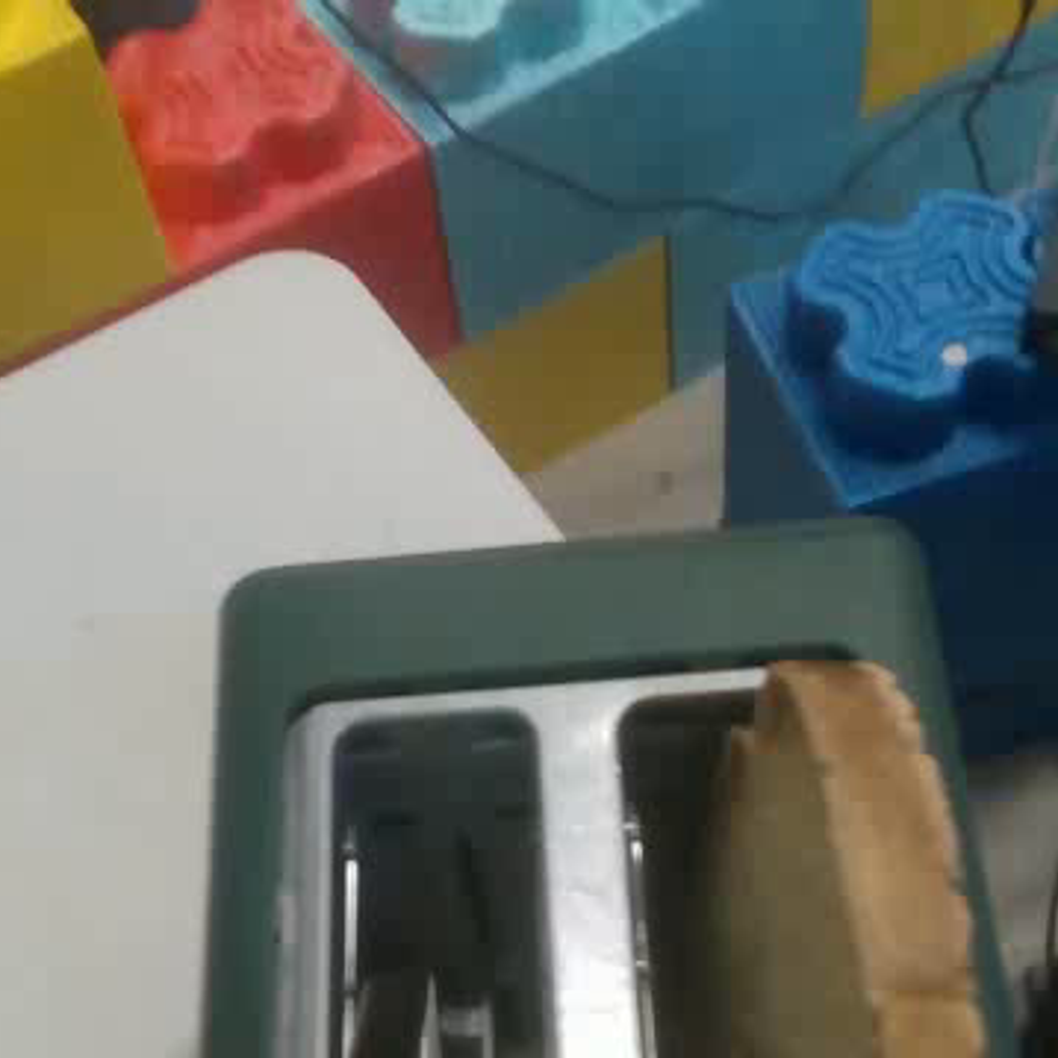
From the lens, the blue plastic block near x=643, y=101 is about 1.009 m away.
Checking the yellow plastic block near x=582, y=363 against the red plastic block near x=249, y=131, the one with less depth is the red plastic block.
